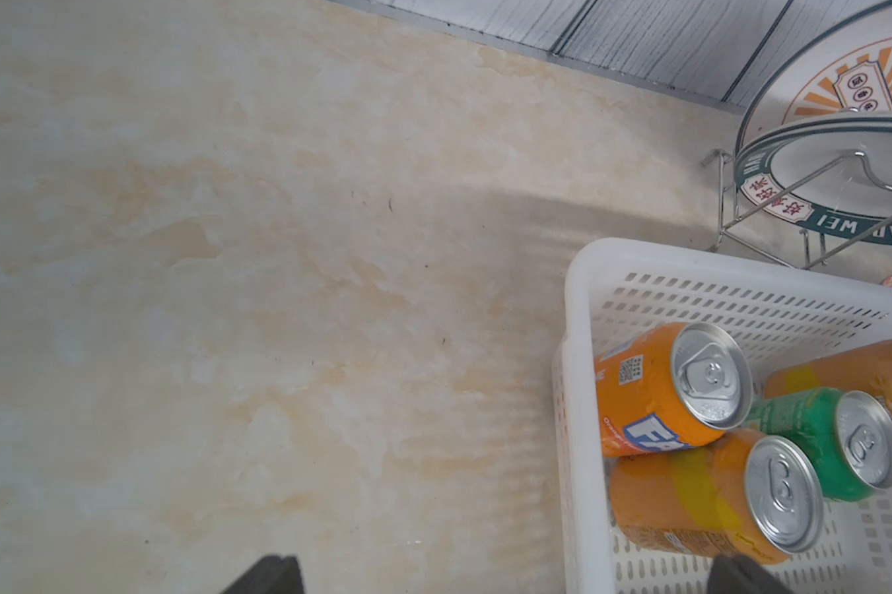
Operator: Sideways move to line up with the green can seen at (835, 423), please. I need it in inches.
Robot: 7.8 inches right, approximately.
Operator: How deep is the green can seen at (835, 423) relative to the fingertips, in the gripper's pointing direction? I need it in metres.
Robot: Approximately 0.138 metres.
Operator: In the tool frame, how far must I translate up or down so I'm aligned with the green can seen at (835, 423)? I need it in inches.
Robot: It's 3.2 inches down.
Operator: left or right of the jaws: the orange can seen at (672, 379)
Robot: It's right for the orange can seen at (672, 379).
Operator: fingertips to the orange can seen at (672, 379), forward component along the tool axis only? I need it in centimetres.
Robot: 12.1 centimetres ahead.
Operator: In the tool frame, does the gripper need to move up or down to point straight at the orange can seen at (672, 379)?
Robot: You'd move down.
